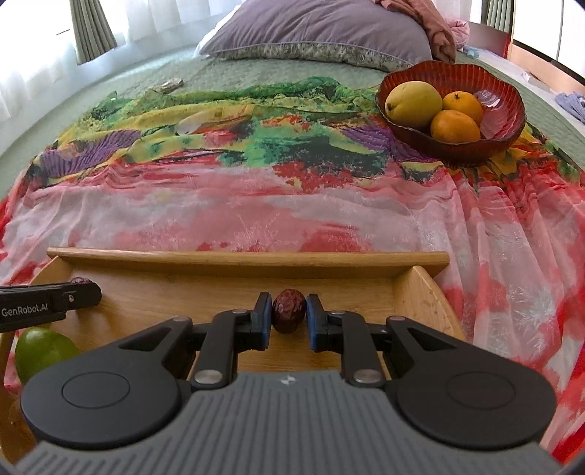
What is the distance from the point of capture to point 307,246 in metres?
0.22

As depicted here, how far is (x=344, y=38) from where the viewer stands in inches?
20.21

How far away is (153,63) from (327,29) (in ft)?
2.86

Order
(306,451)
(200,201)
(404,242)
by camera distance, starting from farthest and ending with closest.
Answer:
1. (200,201)
2. (404,242)
3. (306,451)

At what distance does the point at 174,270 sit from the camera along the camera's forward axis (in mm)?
191

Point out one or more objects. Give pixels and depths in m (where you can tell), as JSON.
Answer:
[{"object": "red bowl", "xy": [505, 110], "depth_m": 0.248}, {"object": "green fruit", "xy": [40, 351]}, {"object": "wooden tray", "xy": [249, 259], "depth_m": 0.182}]

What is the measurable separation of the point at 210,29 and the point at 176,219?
1.35m

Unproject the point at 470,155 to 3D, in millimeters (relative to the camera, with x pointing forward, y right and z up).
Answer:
(248, 201, 88)

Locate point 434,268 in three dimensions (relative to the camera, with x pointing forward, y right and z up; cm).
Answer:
(16.9, 10.0, -2.4)

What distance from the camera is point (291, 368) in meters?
0.15

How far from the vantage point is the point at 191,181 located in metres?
0.28

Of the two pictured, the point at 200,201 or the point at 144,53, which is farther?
the point at 144,53

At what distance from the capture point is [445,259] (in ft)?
0.55

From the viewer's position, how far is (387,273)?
0.577 ft

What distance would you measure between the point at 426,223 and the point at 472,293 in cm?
7.3

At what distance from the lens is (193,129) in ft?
1.17

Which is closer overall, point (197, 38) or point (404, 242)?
point (404, 242)

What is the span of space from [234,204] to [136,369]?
8.21 inches
